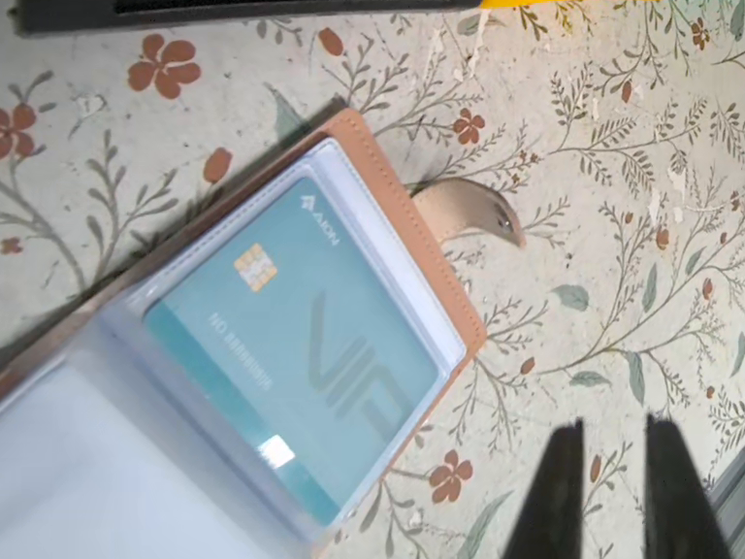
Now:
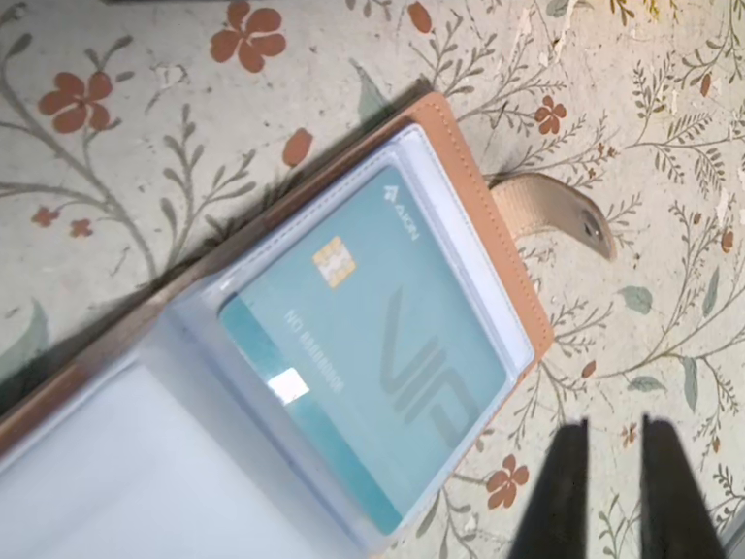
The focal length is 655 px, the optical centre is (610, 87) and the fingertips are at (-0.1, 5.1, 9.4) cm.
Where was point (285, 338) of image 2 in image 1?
[211, 339]
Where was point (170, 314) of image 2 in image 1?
[98, 321]
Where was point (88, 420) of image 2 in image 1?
[21, 418]
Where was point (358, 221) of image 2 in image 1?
[277, 229]
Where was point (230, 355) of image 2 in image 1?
[158, 357]
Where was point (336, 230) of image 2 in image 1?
[255, 238]
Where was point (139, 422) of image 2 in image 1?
[71, 420]
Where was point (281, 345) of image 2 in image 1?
[207, 346]
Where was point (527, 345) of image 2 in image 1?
[458, 343]
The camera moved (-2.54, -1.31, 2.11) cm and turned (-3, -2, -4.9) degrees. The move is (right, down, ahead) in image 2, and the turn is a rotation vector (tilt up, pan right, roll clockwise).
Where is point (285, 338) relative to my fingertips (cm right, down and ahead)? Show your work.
In image 1: (211, 339)
Lens distortion: small
With the camera's turn undone = (211, 339) rotated by (3, 2, 4.9) degrees = (230, 263)
Parallax in y = 263 - 338 = -75 px
Pixels from centre = 263 - 87 = 176 px
Depth = (focal length * move down - pixels from centre * move ahead) / parallax = (655 * (-1.31) - 176 * 2.11) / (-75) = (-858.05 - 371.36) / (-75) = -1229.41 / (-75) = 16.4 cm
Right of the camera: about -8.2 cm
Down from the camera: about 5.9 cm
From the fingertips = (right, down, depth) - fingertips = (-8.2, 5.9, 16.4) - (-0.1, 5.1, 9.4) = (-8.1, 0.8, 7.0) cm
Would closing now pinch that exact spot? no
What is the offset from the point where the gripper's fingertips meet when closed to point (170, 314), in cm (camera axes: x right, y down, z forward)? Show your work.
In image 1: (98, 321)
Lens distortion: small
With the camera's turn undone = (98, 321) rotated by (3, 2, 4.9) degrees = (125, 236)
Parallax in y = 236 - 314 = -78 px
Pixels from centre = 236 - 87 = 149 px
Depth = (focal length * move down - pixels from centre * move ahead) / parallax = (655 * (-1.31) - 149 * 2.11) / (-78) = (-858.05 - 314.39) / (-78) = -1172.44 / (-78) = 15.0 cm
Right of the camera: about -10.1 cm
Down from the camera: about 4.9 cm
From the fingertips = (right, down, depth) - fingertips = (-10.1, 4.9, 15.0) - (-0.1, 5.1, 9.4) = (-10.0, -0.2, 5.6) cm
Would closing now pinch that exact spot? no
